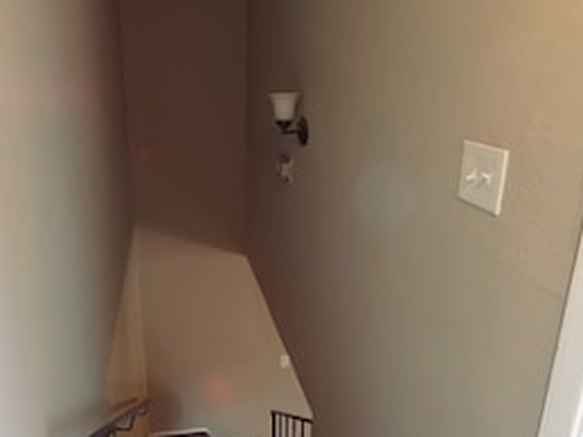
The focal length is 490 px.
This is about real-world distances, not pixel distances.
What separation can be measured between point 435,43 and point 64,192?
3.47 ft

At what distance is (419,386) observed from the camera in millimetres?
1304

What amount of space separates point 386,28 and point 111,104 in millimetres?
1729

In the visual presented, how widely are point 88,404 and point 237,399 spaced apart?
2.98 meters

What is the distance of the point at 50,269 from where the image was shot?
118 cm

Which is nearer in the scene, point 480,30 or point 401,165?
point 480,30

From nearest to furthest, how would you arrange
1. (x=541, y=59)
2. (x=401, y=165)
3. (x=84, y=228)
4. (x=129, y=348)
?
(x=541, y=59) → (x=401, y=165) → (x=84, y=228) → (x=129, y=348)

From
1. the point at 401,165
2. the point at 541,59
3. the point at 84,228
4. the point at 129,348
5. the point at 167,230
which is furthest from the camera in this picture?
the point at 167,230

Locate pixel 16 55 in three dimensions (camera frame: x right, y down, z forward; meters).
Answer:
(-0.60, -0.35, 0.96)

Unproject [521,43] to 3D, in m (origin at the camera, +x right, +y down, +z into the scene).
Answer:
(0.38, -0.31, 0.89)

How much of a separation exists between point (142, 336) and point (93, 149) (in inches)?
94.2

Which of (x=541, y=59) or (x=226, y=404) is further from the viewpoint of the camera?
(x=226, y=404)

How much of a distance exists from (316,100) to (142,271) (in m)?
2.47

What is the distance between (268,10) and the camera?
268 centimetres

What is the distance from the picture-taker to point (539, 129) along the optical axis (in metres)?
0.88

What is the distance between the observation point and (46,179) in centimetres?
116

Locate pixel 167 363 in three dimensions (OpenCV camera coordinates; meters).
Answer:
(-1.10, 1.21, 4.10)

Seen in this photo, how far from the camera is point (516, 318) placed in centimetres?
98

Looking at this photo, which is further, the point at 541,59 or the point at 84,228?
the point at 84,228

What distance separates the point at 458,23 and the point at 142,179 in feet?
9.84

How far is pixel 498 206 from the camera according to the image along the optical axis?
98 centimetres

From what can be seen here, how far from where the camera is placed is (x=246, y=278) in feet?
13.2

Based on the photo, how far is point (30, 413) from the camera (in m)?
0.98
